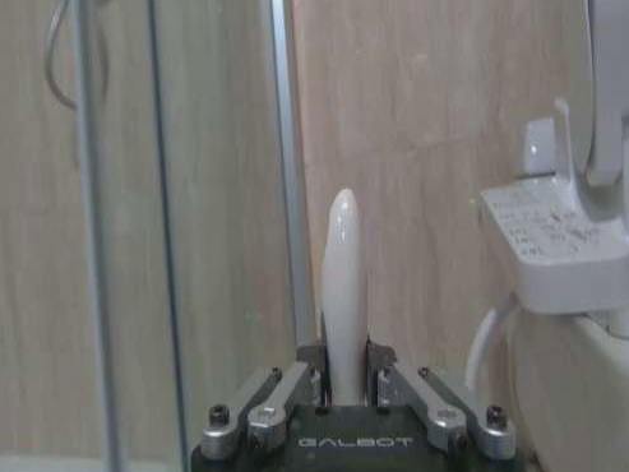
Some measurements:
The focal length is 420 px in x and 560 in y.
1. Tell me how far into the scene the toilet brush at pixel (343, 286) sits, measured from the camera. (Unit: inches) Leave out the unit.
7.1
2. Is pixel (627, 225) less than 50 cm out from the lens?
yes
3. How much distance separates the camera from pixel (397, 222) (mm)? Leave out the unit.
754
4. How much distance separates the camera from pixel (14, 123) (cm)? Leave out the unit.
101.0
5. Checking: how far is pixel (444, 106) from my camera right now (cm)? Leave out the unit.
73.3
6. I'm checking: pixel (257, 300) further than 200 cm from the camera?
no
